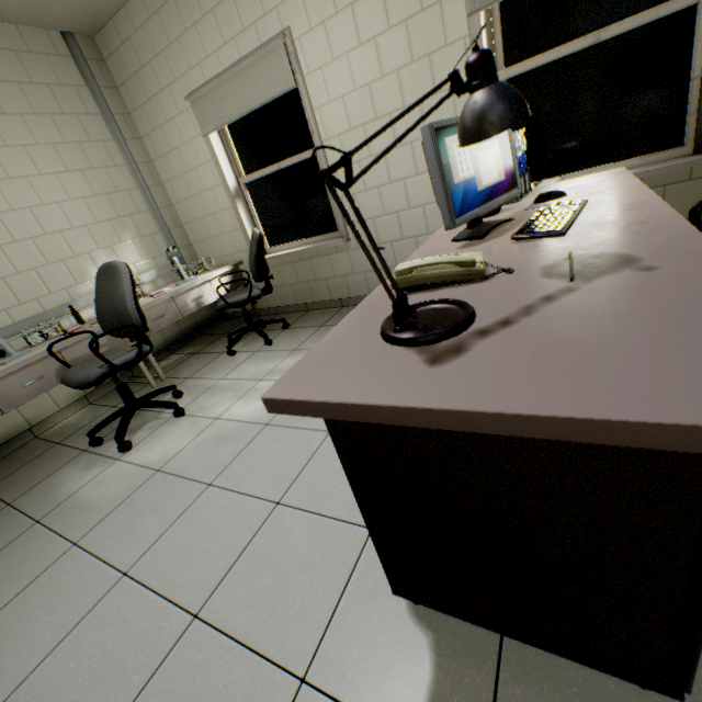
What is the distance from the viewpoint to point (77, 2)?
3139 millimetres

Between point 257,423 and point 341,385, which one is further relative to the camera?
point 257,423

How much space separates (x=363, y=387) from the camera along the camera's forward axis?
635mm

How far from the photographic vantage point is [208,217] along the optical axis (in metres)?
4.27

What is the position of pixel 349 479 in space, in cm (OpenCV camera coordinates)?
(0, 33, 89)

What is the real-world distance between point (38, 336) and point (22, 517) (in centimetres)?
183

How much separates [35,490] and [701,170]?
4847 millimetres

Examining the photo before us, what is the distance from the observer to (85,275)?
359 centimetres

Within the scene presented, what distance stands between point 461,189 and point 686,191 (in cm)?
214

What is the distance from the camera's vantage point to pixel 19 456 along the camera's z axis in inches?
116

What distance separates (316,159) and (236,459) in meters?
2.88

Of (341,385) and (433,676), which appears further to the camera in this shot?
(433,676)

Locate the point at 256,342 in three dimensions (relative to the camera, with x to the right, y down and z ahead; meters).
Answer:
(-1.03, -0.09, 3.79)

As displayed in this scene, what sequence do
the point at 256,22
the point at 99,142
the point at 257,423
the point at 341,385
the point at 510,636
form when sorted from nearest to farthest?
the point at 341,385, the point at 510,636, the point at 257,423, the point at 256,22, the point at 99,142

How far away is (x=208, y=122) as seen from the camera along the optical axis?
357 centimetres

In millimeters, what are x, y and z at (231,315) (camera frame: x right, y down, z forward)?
(-1685, -505, 4969)

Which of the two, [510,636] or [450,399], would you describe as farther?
[510,636]

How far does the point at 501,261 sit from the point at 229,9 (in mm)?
3606

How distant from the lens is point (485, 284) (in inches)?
35.9

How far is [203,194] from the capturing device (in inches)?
163

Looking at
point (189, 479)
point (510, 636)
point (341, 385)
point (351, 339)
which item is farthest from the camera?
point (189, 479)

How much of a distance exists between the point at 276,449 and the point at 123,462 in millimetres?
1191

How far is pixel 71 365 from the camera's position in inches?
105
